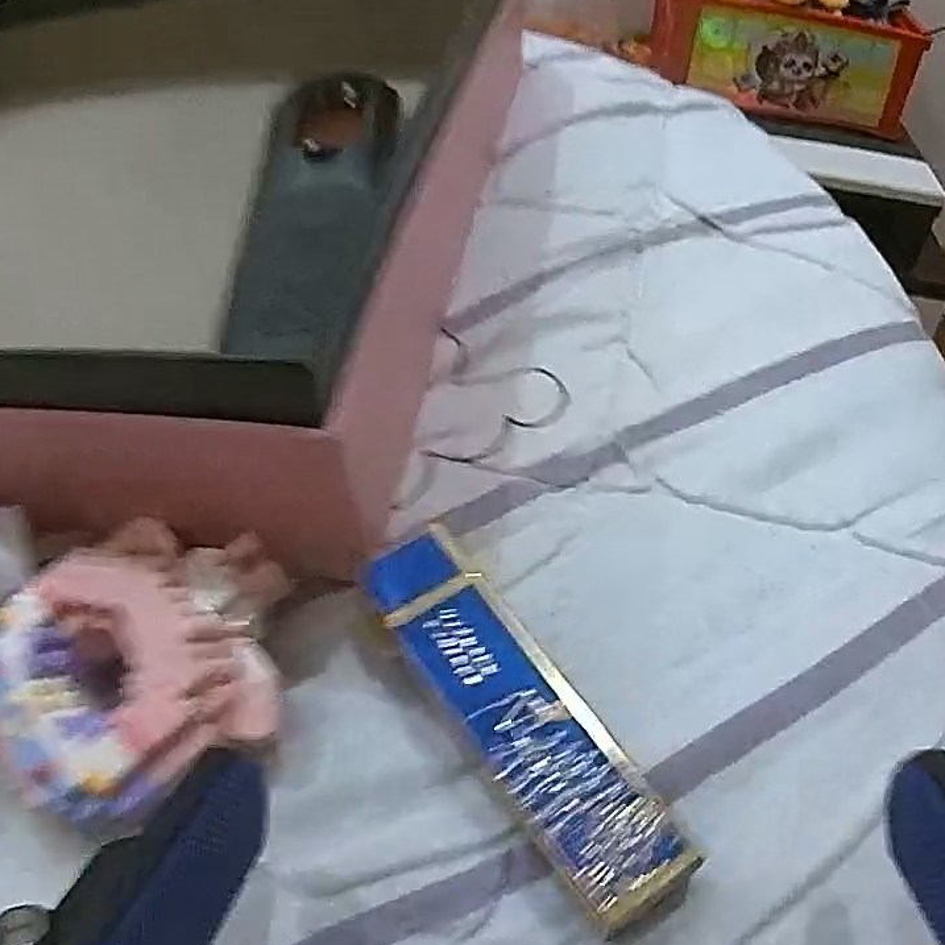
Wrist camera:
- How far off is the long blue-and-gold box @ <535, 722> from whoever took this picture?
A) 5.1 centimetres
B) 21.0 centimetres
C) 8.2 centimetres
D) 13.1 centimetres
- D
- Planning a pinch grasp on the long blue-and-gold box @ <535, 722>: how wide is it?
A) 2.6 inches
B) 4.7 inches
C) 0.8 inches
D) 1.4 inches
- C
